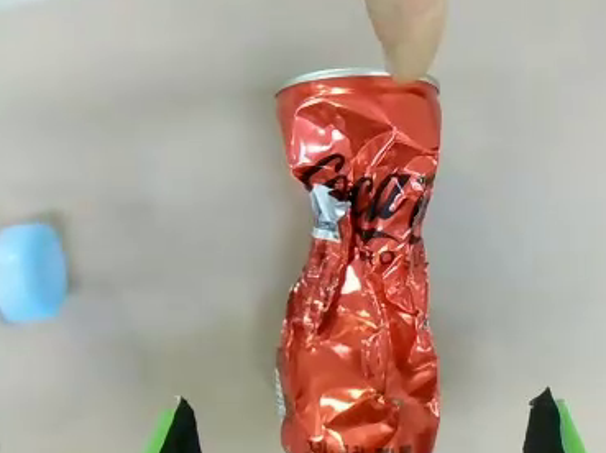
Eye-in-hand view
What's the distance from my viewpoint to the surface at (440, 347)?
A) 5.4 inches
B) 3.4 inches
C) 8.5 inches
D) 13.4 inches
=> C
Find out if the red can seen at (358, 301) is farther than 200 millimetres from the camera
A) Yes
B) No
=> B
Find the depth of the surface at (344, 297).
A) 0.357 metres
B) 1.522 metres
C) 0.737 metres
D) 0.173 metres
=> D
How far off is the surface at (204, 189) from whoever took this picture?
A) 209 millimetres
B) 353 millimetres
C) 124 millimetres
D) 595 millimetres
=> A
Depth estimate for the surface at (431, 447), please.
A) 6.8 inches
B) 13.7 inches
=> A
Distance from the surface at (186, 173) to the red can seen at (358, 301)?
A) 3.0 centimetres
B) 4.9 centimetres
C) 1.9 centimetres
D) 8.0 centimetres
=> D
